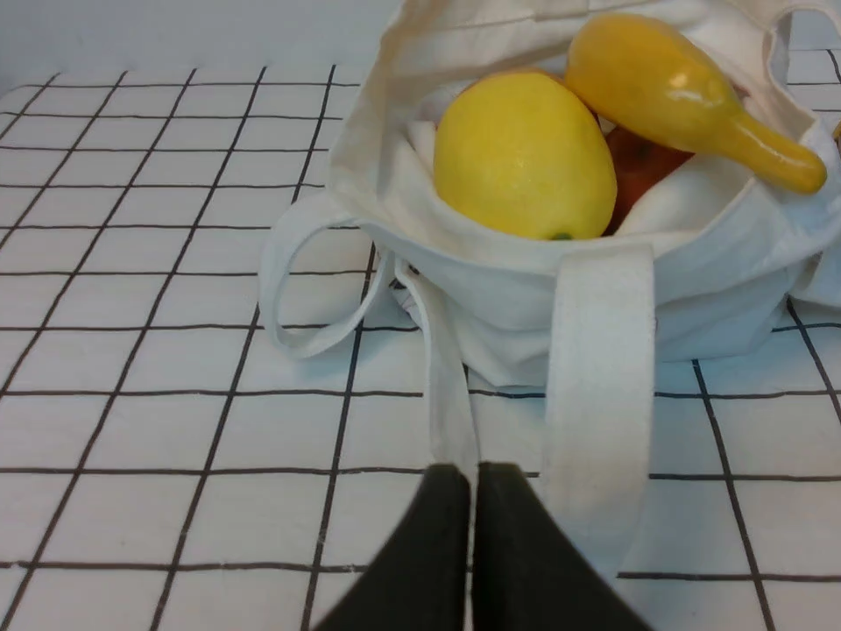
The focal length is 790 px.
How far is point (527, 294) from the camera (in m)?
0.25
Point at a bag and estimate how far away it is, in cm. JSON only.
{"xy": [597, 318], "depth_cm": 19.3}
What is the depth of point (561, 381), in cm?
18.9
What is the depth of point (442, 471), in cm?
11.1
